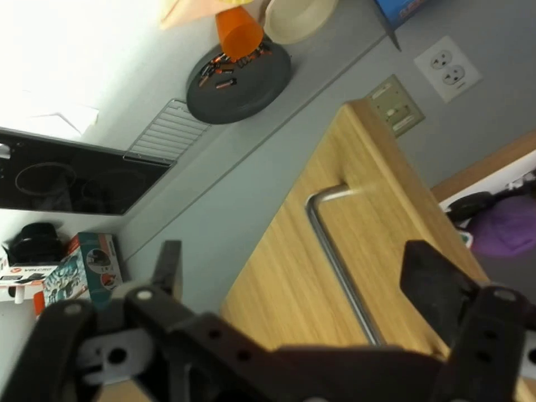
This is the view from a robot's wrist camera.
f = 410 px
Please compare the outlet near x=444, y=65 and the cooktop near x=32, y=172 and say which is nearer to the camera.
The outlet
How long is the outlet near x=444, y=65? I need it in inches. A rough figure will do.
4 in
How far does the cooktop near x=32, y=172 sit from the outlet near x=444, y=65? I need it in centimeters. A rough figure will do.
95 cm
